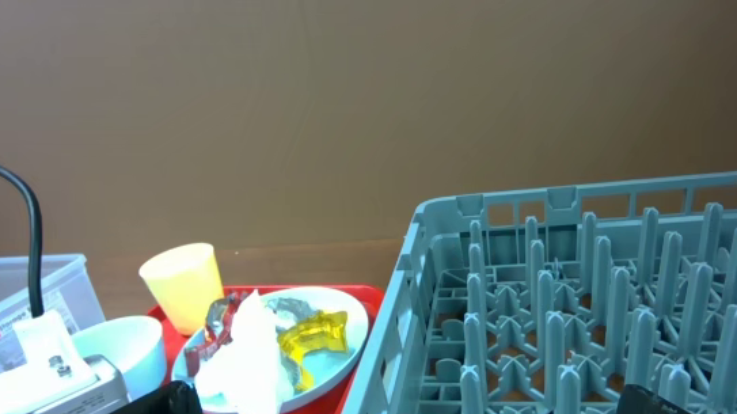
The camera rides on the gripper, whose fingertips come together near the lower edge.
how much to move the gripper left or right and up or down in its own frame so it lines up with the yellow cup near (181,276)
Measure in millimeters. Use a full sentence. In the tool frame, pointing the fingers straight at the yellow cup near (181,276) calls for a shift of 227 millimetres left and 143 millimetres down.
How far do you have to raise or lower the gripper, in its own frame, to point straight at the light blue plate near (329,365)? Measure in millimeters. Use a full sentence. The up/down move of the end effector in its own frame that lines it up with the light blue plate near (329,365) is 186 millimetres down.
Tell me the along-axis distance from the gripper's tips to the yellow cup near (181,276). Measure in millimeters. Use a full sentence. The remaining forward travel before the fingers are even with the yellow cup near (181,276) is 315 millimetres.
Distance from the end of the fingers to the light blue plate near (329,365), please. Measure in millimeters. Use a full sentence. The straight-line distance between the gripper tips and the light blue plate near (329,365) is 305 millimetres.
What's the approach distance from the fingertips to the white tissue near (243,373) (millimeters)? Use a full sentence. Along where the gripper points, the separation between its tips and the white tissue near (243,373) is 195 millimetres.
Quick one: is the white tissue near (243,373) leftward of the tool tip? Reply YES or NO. YES.
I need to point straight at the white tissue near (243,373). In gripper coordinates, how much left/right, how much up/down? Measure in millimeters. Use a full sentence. The alignment correction needed for the white tissue near (243,373) in the tool frame is 126 millimetres left and 163 millimetres down.
